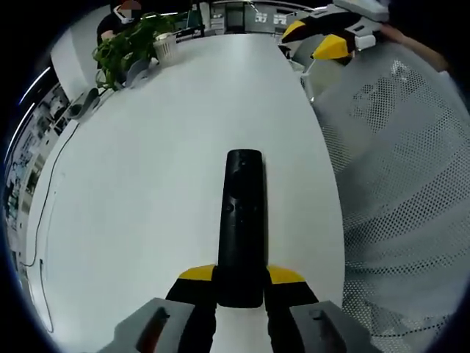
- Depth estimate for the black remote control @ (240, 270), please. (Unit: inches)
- About 4 inches
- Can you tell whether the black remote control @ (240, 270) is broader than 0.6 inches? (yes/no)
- Yes
